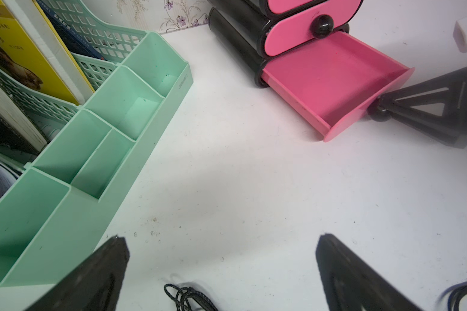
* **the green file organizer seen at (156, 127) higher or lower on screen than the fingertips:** higher
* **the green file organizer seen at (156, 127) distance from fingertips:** 24 cm
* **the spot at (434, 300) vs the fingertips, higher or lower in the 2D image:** lower
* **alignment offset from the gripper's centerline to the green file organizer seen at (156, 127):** left by 10 cm / down by 5 cm
